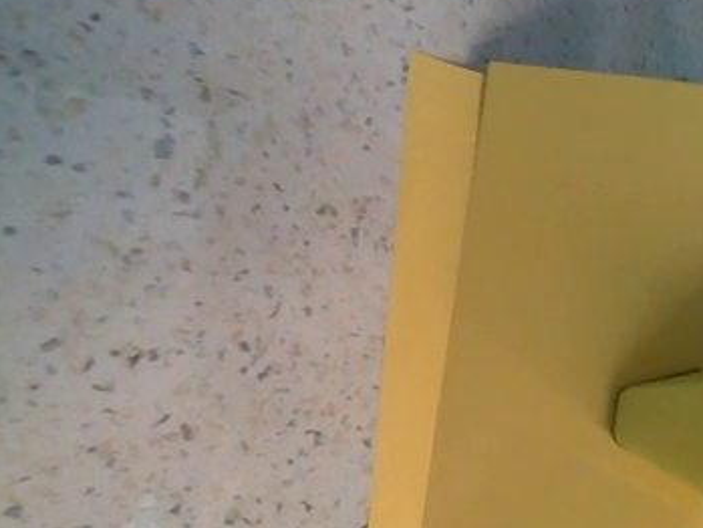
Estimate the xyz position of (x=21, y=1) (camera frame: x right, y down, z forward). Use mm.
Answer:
(-53, -42, 125)

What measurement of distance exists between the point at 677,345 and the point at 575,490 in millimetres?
46

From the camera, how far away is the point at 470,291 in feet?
0.686

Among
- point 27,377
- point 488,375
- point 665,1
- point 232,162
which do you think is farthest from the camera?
point 665,1

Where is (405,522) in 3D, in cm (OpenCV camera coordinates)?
(1.4, 6.6, 19.9)

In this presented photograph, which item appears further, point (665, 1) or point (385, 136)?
point (665, 1)

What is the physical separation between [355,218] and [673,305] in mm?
87

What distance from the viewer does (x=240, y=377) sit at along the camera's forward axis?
6.29 inches

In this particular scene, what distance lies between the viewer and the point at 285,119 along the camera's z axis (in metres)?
0.168

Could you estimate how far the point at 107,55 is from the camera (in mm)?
137

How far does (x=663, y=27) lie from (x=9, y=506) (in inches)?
11.49

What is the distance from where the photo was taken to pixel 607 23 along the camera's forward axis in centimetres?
27.9

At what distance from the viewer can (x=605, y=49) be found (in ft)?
0.912

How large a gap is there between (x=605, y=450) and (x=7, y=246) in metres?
0.154

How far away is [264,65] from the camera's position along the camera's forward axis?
6.44 inches

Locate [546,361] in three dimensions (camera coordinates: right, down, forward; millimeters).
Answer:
(51, 26, 206)

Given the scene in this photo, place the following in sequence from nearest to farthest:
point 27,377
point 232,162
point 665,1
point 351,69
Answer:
point 27,377 → point 232,162 → point 351,69 → point 665,1

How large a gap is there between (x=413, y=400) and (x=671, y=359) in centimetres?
6.8

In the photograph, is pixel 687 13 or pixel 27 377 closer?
pixel 27 377

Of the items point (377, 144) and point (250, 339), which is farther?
point (377, 144)

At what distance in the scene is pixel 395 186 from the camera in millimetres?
195

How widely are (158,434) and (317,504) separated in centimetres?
4.8

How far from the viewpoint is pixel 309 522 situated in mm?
175
